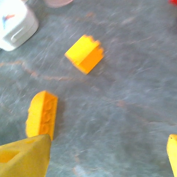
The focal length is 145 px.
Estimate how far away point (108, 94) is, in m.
0.203
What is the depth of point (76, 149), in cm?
18.6
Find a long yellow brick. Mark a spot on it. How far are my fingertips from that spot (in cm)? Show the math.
Where the fingertips would meet: at (109, 141), depth ≈ 9.3 cm
Long yellow brick: at (42, 114), depth ≈ 18.3 cm
Forward = object depth - fingertip depth = 18.3 - 9.3 = 9.0 cm
Right of the fingertips ≈ -8.5 cm
Down from the fingertips ≈ 0.0 cm
Total distance = sqrt(forward^2 + right^2 + down^2) = sqrt(9.0^2 + (-8.5)^2 + 0.0^2) = 12.4 cm
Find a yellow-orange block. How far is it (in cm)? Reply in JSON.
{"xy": [84, 53], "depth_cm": 19.8}
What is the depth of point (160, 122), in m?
0.175
